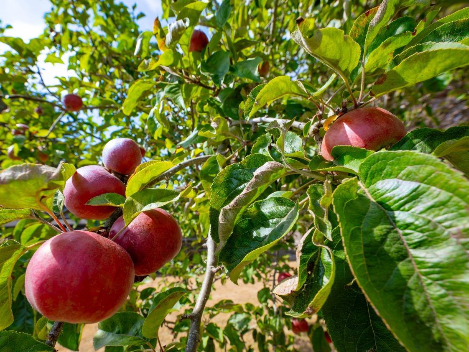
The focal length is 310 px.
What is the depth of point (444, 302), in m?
0.120
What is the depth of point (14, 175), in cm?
17.5
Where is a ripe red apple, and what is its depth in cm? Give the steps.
Pixel: (78, 278)
Endpoints: (24, 284), (133, 270)
Span in the image = sqrt((133 - 24)**2 + (284 - 270)**2) = 110 px
Real span ~ 7.1 cm
Distance from the camera = focal length * real span / span in the image = 310 * 7.1 / 110 = 20.0 cm
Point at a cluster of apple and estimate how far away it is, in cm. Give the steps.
Pixel: (95, 256)
Endpoints: (60, 320), (144, 151)
Span in the image = sqrt((144 - 60)**2 + (320 - 151)**2) = 189 px
Real span ~ 12.9 cm
Distance from the camera = focal length * real span / span in the image = 310 * 12.9 / 189 = 21.2 cm
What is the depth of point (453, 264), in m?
0.120
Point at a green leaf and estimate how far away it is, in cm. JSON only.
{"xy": [421, 251], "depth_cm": 13.0}
